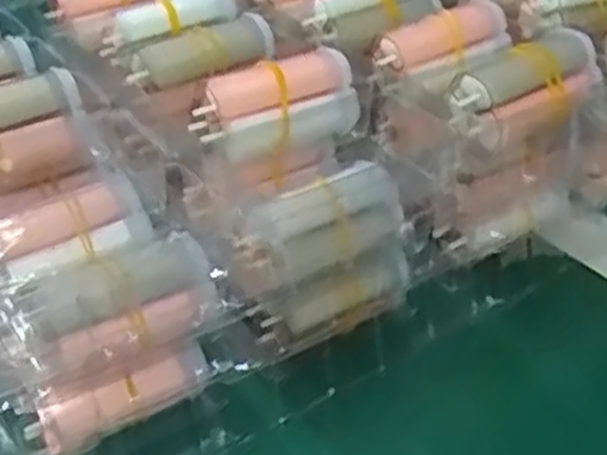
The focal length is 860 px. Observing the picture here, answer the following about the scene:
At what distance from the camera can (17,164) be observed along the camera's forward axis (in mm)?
337

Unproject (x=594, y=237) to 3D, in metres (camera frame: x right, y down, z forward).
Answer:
(0.138, 0.005, 0.406)

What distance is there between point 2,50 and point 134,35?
60mm

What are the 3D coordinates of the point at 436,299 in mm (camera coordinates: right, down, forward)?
(59, 32, 380)

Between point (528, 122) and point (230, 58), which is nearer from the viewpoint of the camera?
point (528, 122)

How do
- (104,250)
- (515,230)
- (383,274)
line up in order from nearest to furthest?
(104,250) → (383,274) → (515,230)

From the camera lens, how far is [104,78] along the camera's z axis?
0.384 m

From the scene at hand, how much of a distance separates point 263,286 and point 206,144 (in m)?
0.064

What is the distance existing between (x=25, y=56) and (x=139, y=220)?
0.100 meters

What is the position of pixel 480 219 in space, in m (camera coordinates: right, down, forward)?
(0.077, -0.003, 0.372)

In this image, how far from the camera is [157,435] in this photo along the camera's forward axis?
0.324 m

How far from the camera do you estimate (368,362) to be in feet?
1.148

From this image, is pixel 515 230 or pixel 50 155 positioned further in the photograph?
pixel 515 230

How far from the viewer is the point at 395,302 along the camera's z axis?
0.365 metres

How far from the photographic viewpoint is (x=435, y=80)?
36.2 centimetres

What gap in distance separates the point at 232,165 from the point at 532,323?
15.2cm

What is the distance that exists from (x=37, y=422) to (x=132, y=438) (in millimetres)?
39

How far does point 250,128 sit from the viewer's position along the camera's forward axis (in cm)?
33.5

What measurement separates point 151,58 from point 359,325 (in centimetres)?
14.3

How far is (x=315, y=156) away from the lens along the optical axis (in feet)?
1.227

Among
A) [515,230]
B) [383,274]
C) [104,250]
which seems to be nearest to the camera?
[104,250]

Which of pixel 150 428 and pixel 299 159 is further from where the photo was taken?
pixel 299 159

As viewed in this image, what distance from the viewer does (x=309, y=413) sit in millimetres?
332
